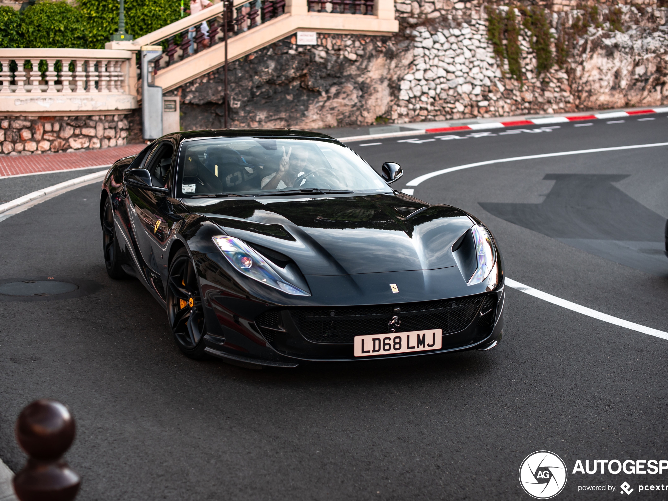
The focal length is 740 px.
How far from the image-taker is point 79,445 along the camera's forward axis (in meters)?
3.33

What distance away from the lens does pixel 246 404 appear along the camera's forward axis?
384 centimetres

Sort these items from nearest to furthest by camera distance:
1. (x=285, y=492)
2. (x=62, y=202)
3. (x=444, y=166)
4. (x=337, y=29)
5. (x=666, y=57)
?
1. (x=285, y=492)
2. (x=62, y=202)
3. (x=444, y=166)
4. (x=337, y=29)
5. (x=666, y=57)

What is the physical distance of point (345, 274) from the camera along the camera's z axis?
401 cm

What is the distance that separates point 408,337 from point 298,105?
19.0 meters

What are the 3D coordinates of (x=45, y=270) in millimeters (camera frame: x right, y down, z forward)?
(-2609, 179, 6667)

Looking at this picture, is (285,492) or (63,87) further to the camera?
(63,87)

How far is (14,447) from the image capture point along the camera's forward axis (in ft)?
10.8

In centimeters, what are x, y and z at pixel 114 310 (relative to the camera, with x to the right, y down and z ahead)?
(-163, 45, 549)

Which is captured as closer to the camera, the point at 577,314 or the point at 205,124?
the point at 577,314

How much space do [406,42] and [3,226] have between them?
1767 cm

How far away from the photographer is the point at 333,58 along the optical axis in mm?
22597

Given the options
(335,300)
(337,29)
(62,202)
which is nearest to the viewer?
(335,300)

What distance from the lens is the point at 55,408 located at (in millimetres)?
1756

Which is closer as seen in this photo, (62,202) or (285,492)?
(285,492)

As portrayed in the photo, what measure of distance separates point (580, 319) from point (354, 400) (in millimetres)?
2326

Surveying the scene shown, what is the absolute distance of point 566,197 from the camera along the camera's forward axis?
11.4 metres

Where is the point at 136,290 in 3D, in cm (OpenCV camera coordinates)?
(-162, 33, 607)

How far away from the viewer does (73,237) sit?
8240 mm

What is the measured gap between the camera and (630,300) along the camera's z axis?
610cm

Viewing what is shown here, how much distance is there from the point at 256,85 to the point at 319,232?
1790cm

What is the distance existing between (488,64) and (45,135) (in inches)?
593

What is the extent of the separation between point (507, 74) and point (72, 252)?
21191 millimetres
